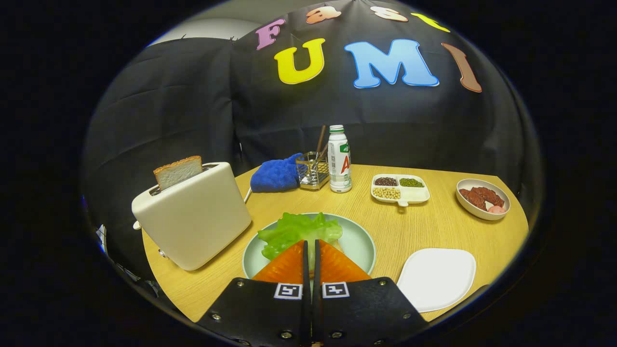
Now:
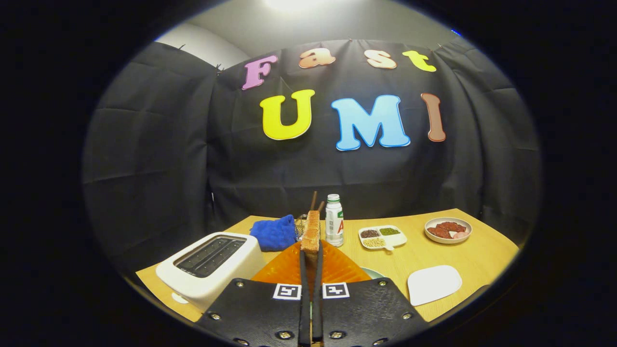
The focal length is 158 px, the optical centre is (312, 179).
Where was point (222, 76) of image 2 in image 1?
[237, 44]
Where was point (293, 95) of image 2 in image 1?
[304, 45]
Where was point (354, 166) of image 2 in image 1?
[375, 104]
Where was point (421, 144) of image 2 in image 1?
[454, 89]
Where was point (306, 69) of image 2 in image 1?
[314, 24]
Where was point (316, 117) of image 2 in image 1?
[330, 61]
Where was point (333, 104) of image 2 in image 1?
[346, 47]
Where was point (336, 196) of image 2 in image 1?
[339, 126]
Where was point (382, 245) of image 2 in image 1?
[395, 198]
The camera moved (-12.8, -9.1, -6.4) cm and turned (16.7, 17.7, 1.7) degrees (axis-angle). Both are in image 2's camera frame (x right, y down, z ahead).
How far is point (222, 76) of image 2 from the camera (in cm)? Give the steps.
Same point in image 1: (237, 44)
Lens distortion: too large to triangulate
Depth ≈ 73.3 cm
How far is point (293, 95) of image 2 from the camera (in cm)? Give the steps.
Same point in image 1: (304, 45)
Lens distortion: too large to triangulate
Depth ≈ 68.8 cm
